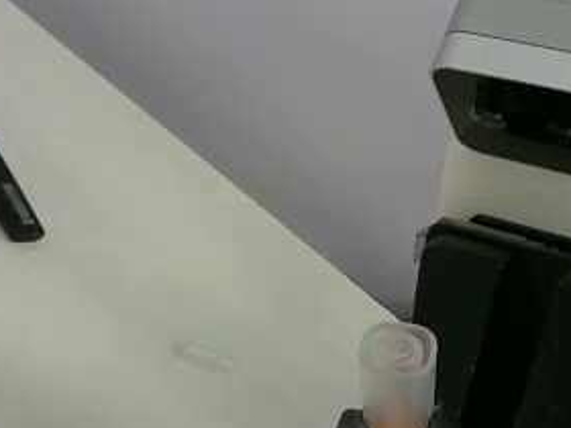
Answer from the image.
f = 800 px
<question>Say how far the spot at pixel (421,312) is from the spot at pixel (229,424).
A) 966 millimeters
B) 586 millimeters
C) 355 millimeters
D) 1592 millimeters</question>
<answer>C</answer>
<question>Can you tell how far the spot at pixel (286,343) is from the camera?
A) 636 millimeters
B) 1806 millimeters
C) 1072 millimeters
D) 377 millimeters</question>
<answer>A</answer>
<question>Distance of the spot at pixel (286,343) relative to the spot at pixel (255,198)?
A) 108 millimeters
B) 231 millimeters
C) 50 millimeters
D) 494 millimeters</question>
<answer>B</answer>
<question>What depth does the camera see the spot at pixel (39,373) at?
A) 473 millimeters
B) 803 millimeters
C) 1364 millimeters
D) 2318 millimeters</question>
<answer>A</answer>
<question>please estimate depth for the spot at pixel (476,198)
A) 99 millimeters
B) 213 millimeters</question>
<answer>B</answer>
<question>Could you figure out which of the spot at pixel (109,92) and the spot at pixel (229,424) is farther away?
A) the spot at pixel (109,92)
B) the spot at pixel (229,424)</question>
<answer>A</answer>
